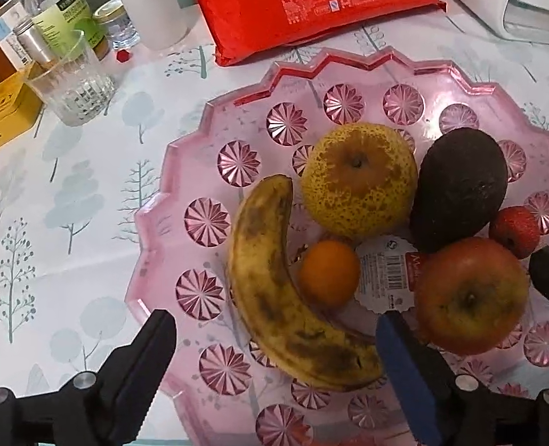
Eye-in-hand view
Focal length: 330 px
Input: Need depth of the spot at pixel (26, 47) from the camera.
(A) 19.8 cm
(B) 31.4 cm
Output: B
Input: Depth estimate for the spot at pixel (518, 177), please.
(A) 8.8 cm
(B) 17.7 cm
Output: B
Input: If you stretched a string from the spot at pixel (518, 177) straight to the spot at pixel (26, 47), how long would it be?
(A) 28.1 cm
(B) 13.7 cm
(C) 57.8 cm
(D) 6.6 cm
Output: C
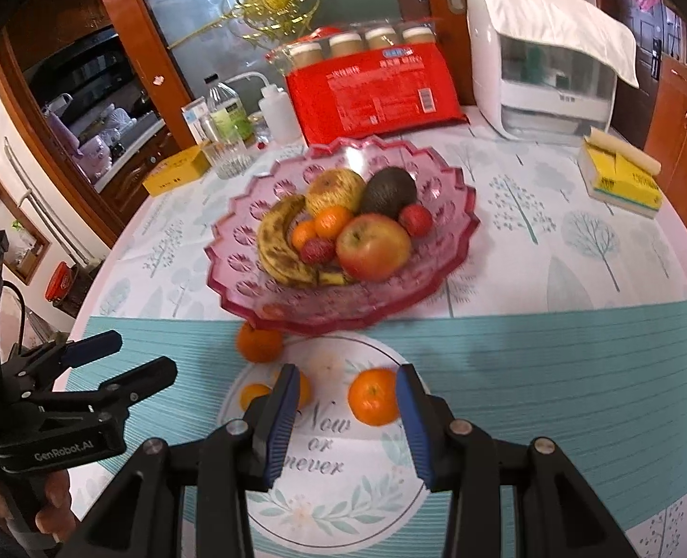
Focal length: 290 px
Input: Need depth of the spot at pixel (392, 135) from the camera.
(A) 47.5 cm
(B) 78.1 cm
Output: A
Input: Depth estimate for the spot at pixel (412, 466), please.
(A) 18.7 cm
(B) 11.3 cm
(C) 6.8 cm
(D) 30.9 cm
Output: A
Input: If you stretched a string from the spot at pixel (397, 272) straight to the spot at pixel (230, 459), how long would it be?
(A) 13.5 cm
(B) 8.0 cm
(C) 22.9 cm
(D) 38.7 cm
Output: C
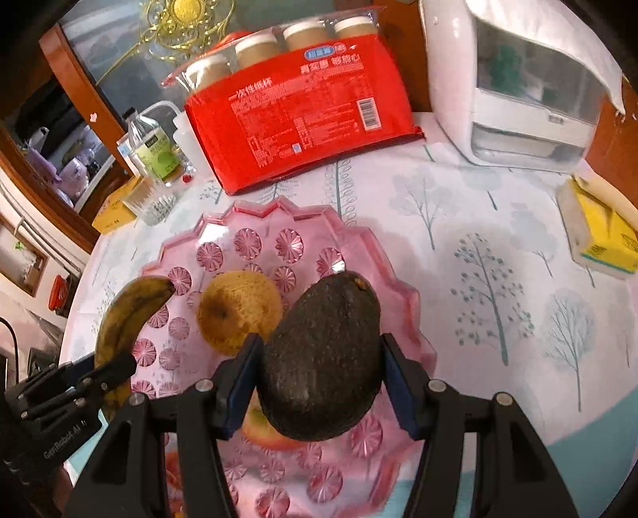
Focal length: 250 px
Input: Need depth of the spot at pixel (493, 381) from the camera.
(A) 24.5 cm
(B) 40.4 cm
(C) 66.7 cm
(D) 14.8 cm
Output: D
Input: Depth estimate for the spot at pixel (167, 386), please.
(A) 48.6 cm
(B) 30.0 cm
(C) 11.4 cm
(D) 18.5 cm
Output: D
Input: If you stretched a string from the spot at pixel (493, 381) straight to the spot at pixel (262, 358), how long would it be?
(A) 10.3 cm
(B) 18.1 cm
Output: B
